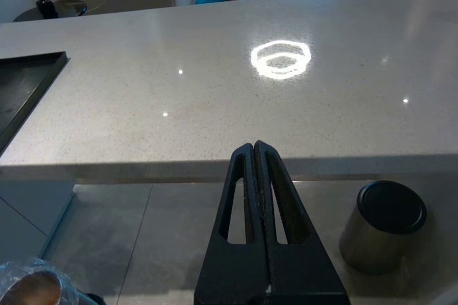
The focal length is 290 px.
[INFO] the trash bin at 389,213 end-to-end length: 0.349 meters.
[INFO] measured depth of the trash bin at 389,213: 0.896 meters.
